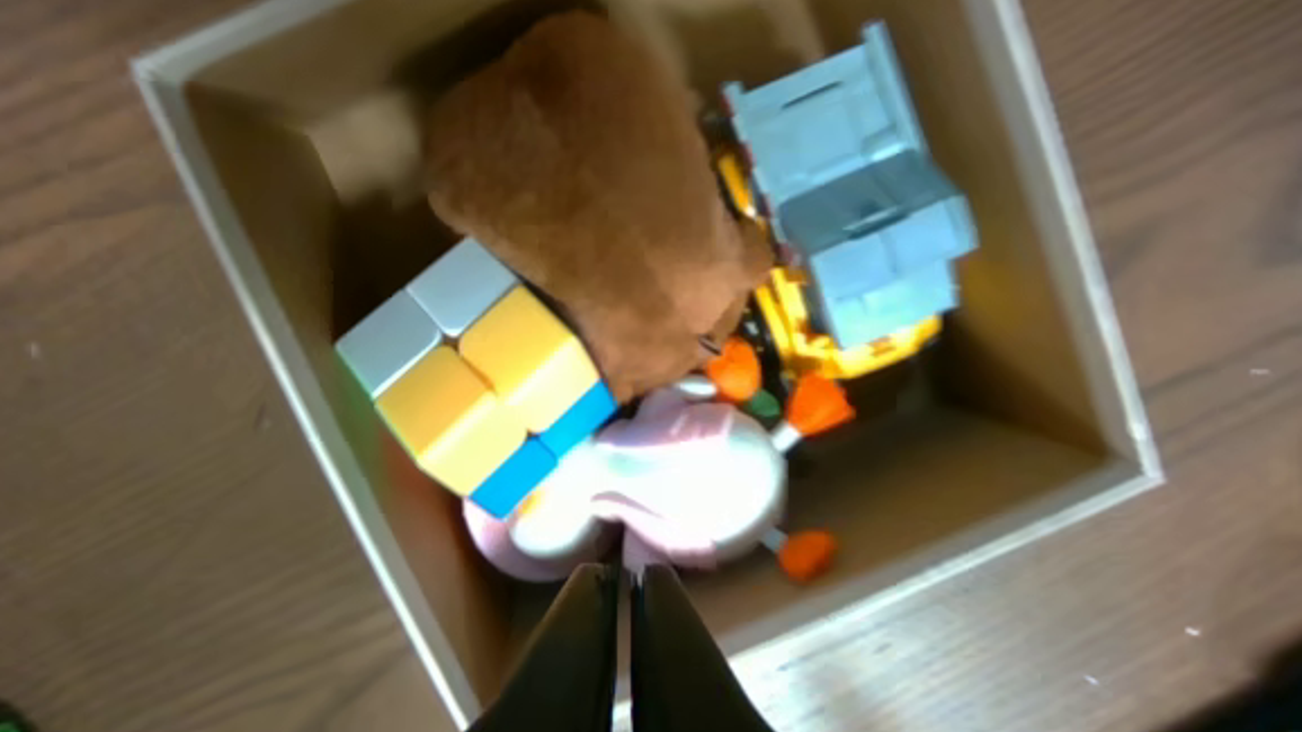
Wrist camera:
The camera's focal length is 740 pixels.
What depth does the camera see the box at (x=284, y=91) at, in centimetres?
Approximately 19.7 centimetres.
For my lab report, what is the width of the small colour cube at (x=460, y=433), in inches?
I'd put it at 1.3 inches.
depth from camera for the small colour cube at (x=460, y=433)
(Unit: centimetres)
About 18.5 centimetres from the camera.
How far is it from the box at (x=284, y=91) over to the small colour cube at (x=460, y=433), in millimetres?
Best guess: 105 millimetres.
